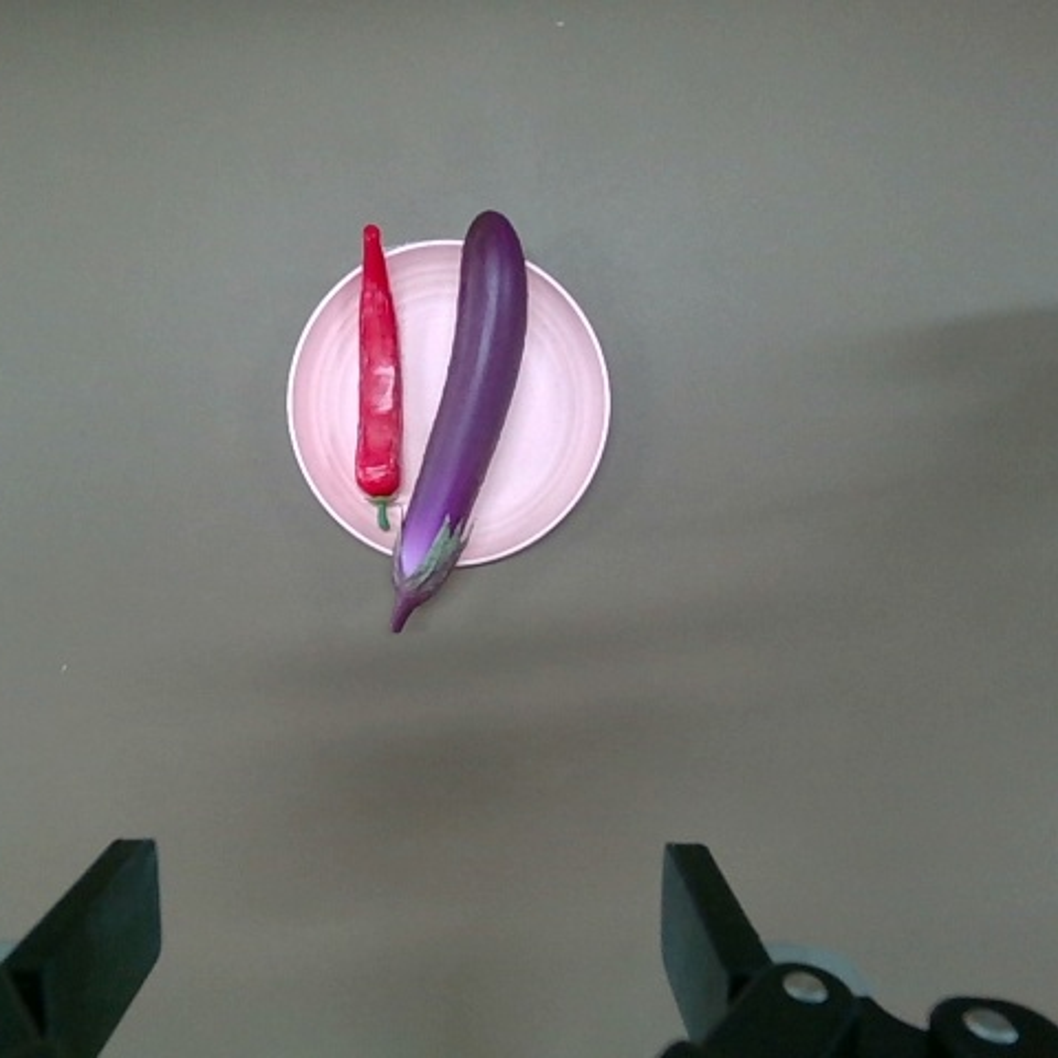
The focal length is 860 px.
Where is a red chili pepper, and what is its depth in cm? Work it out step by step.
Pixel: (380, 364)
Endpoints: (378, 228), (378, 519)
Apparent size = 519 − 228 = 291 px
True size ≈ 17.2 cm
Distance from the camera = focal length × true size ÷ apparent size = 860 × 17.2 ÷ 291 = 50.8 cm
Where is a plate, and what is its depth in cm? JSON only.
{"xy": [545, 461], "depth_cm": 53.7}
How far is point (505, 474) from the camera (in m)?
0.540
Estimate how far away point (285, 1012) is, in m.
0.594
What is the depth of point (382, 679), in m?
0.566
